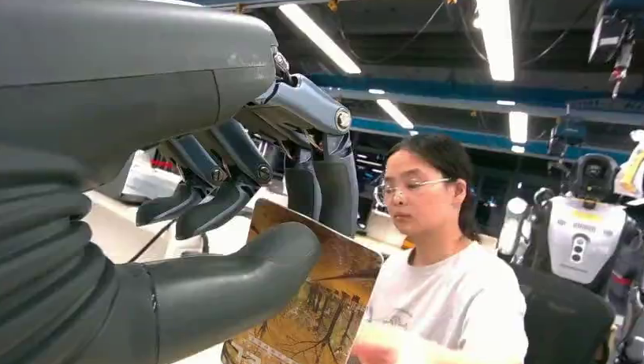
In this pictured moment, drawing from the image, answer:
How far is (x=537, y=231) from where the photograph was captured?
1.423 m

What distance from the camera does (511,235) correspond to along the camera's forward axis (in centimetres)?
149.1

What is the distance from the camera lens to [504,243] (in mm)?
1503

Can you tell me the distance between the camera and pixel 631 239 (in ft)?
4.119

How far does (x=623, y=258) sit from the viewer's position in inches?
49.66
